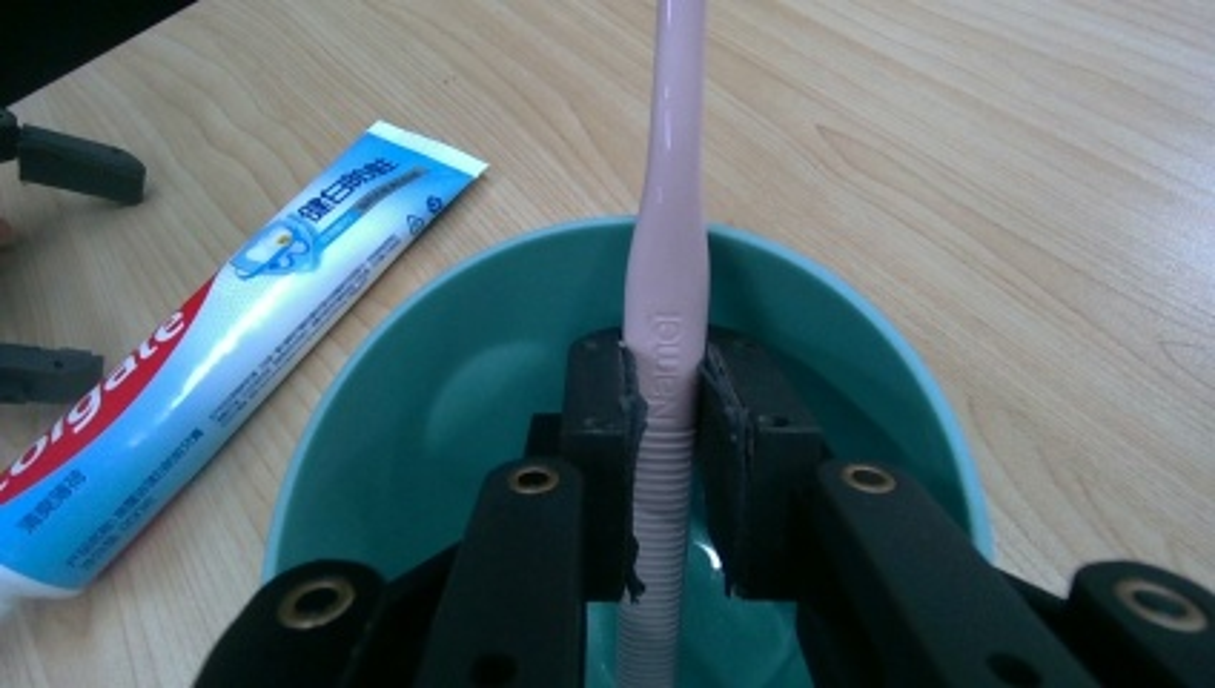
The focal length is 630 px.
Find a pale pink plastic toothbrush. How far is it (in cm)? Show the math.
Location: (669, 336)
Edge pixels: (625, 343), (703, 344)
Apparent size = sqrt((703 - 625)^2 + (344 - 343)^2) = 78 px
Physical size ≈ 1.1 cm
Depth = focal length * physical size / apparent size = 630 * 1.1 / 78 = 8.9 cm
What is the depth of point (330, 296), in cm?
20.9
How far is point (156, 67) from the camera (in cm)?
32.3
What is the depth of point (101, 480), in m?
0.174
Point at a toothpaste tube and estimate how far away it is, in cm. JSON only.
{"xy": [98, 474], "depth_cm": 17.4}
